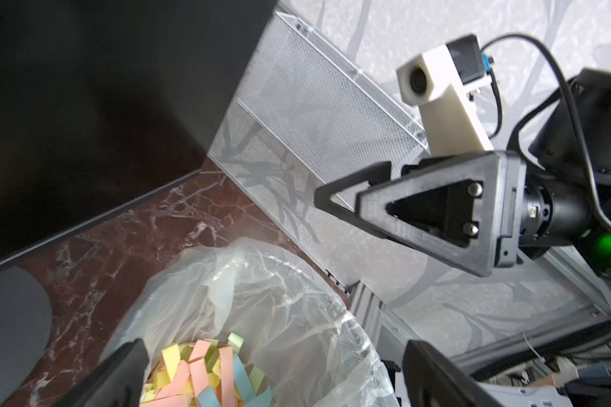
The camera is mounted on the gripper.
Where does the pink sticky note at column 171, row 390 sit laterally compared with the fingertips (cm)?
12.7 cm to the left

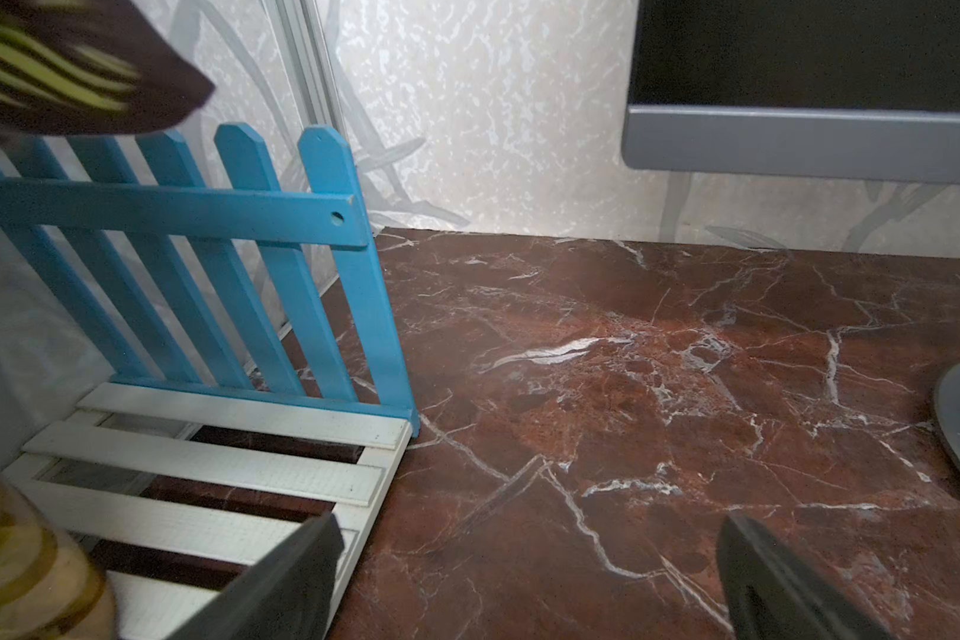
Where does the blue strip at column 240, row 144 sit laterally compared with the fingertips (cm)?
11.9 cm to the left

